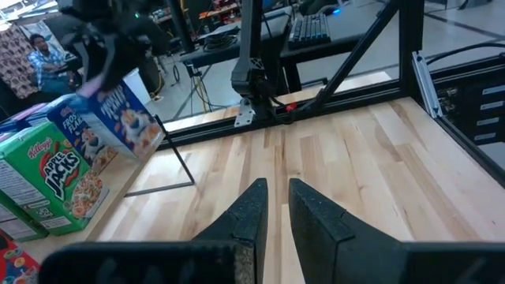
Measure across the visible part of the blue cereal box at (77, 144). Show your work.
Actual span ≈ 12.5 cm
Edge pixels: (48, 103), (97, 172)
Span in pixels = √((97 − 48)² + (172 − 103)²) = 85 px
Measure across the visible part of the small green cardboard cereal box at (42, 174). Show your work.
Actual span ≈ 12.8 cm
Edge pixels: (10, 137), (85, 225)
Span in pixels = √((85 − 10)² + (225 − 137)²) = 116 px
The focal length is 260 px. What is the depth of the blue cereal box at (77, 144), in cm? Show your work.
Distance from the camera = focal length × actual span ÷ span in pixels = 260 × 12.5 ÷ 85 = 38.2 cm
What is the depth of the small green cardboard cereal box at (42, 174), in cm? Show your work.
Distance from the camera = focal length × actual span ÷ span in pixels = 260 × 12.8 ÷ 116 = 28.7 cm
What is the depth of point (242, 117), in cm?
72.0
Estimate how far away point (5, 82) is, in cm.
447.8
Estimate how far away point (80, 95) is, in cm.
35.8
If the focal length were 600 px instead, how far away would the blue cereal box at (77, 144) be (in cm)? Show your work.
Distance from the camera = focal length × actual span ÷ span in pixels = 600 × 12.5 ÷ 85 = 88.2 cm
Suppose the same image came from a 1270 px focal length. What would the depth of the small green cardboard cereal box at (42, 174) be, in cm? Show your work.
Distance from the camera = focal length × actual span ÷ span in pixels = 1270 × 12.8 ÷ 116 = 140.1 cm
